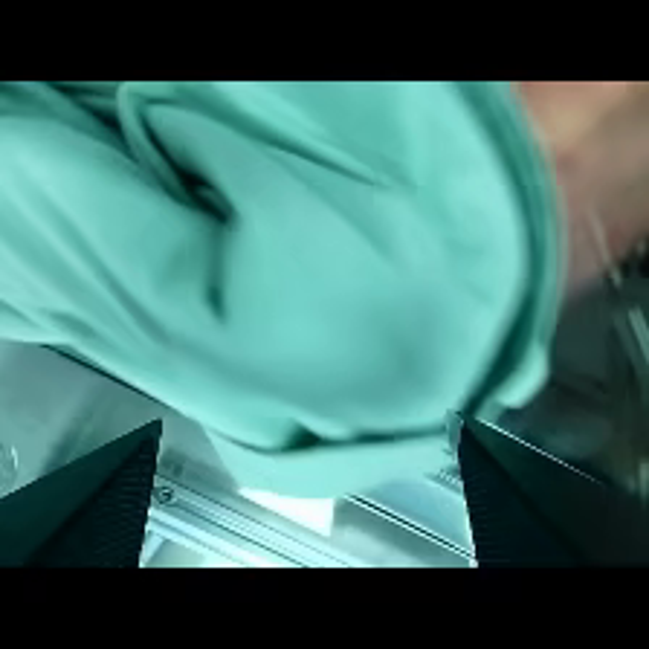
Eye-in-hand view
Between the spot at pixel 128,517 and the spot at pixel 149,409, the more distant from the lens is the spot at pixel 149,409.
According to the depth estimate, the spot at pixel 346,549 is three hundred seventy-six millimetres from the camera.
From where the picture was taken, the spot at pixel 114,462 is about one hundred twenty-seven millimetres away.
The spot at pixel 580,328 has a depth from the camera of two hundred sixty-five millimetres.
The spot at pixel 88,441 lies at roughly three hundred sixty-eight millimetres from the camera.
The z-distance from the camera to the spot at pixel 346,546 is three hundred seventy-four millimetres.
